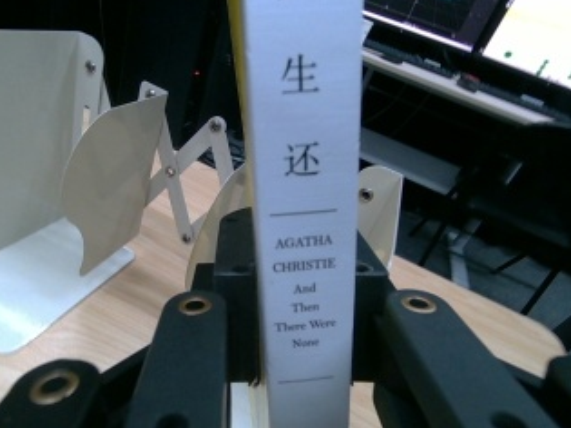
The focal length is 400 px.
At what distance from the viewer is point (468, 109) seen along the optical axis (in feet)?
5.80

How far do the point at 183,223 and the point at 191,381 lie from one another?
32.4 cm

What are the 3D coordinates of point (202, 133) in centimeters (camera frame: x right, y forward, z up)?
(-6.5, 30.4, 6.3)

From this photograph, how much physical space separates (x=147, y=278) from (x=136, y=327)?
0.05 metres

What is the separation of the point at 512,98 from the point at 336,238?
183.6 cm

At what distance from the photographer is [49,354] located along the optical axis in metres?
0.25

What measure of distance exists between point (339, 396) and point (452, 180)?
1845 mm

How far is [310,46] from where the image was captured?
0.177ft

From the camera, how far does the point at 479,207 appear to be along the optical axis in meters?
1.50

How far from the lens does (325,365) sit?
7.2 centimetres

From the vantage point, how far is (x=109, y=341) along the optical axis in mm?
273

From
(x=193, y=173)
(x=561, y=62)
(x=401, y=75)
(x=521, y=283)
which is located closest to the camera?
(x=193, y=173)

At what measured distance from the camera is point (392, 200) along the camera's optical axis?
0.842 ft

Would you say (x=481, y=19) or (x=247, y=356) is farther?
(x=481, y=19)

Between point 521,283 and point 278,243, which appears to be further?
point 521,283

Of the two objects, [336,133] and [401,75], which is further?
[401,75]

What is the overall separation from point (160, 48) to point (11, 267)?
1.23m

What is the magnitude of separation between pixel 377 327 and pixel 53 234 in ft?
1.12

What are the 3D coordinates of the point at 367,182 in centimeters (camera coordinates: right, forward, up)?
(5.2, 25.9, 2.0)

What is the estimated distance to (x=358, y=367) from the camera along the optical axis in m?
0.08

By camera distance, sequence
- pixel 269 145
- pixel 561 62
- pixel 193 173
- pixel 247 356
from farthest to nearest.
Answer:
1. pixel 561 62
2. pixel 193 173
3. pixel 247 356
4. pixel 269 145

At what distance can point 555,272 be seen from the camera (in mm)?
1508

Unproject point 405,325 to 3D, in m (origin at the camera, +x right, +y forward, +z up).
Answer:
(0.020, 0.069, -0.019)
